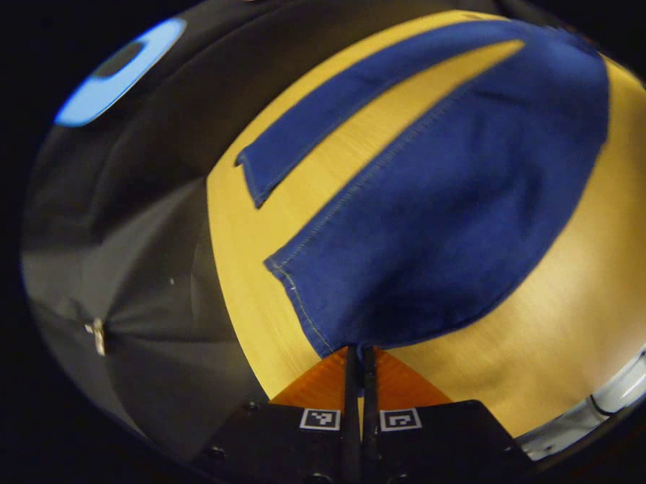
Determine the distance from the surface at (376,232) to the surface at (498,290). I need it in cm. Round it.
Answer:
10
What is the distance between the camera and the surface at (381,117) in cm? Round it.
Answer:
21
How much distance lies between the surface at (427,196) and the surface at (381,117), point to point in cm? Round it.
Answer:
13
